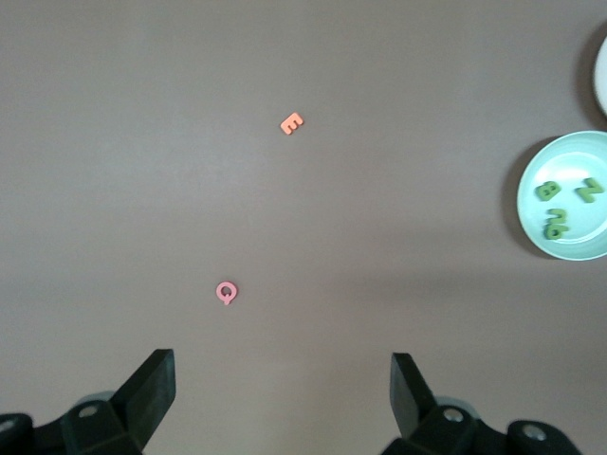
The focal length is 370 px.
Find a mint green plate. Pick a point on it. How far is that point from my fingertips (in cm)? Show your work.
Where the fingertips would meet: pixel (283, 370), depth ≈ 16.4 cm
Mint green plate: pixel (563, 215), depth ≈ 57.3 cm
Ahead = object depth − fingertip depth = 57.3 − 16.4 = 40.9 cm
Right of the fingertips ≈ 41.5 cm
Down from the fingertips ≈ -8.7 cm
Distance = √(ahead² + right² + down²) = √(40.9² + 41.5² + (-8.7)²) = 58.9 cm
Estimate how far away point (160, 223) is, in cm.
60.3
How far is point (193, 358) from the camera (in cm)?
62.9
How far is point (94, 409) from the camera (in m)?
0.10
